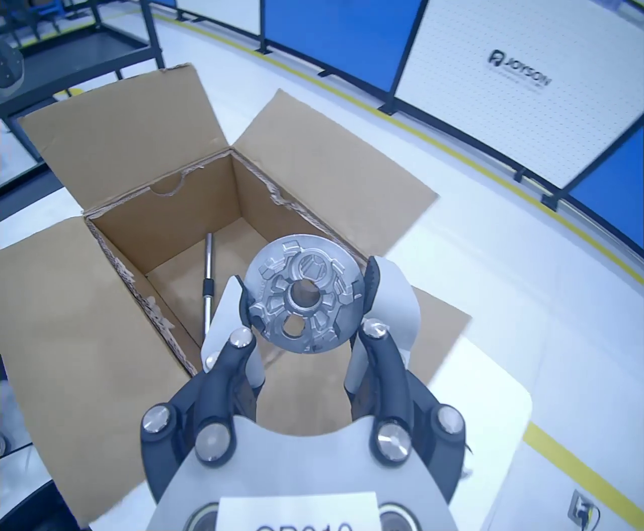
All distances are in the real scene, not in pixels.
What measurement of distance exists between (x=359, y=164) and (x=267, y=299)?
0.290 metres

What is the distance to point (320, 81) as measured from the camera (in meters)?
2.123

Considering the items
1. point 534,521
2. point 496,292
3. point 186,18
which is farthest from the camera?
point 186,18

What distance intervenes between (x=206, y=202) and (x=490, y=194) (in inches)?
75.60

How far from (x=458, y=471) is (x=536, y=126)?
2.321m

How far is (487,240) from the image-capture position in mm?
1429

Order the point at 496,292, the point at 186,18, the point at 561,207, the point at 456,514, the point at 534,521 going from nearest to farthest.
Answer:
the point at 456,514 < the point at 534,521 < the point at 496,292 < the point at 561,207 < the point at 186,18

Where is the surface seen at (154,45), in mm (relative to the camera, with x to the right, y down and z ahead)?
(-429, -615, 587)

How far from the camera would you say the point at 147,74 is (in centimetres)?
29.3

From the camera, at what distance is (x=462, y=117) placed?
175.7 cm

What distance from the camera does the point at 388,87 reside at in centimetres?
192.6

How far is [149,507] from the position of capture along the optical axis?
299 mm

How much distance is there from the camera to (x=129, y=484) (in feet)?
0.590

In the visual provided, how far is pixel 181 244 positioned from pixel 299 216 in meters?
0.242

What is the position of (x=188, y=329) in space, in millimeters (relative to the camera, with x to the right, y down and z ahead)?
(-204, 94, 397)

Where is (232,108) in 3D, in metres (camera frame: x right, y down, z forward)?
(-0.615, -1.226, 1.748)

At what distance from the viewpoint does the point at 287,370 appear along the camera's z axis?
37.9 cm

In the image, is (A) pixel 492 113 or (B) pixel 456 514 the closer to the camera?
(B) pixel 456 514

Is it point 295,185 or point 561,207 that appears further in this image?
point 561,207

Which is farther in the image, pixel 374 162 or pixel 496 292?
pixel 496 292

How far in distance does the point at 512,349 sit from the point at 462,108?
172.5cm

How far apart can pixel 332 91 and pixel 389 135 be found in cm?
72.0

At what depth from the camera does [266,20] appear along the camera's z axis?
6.947 feet
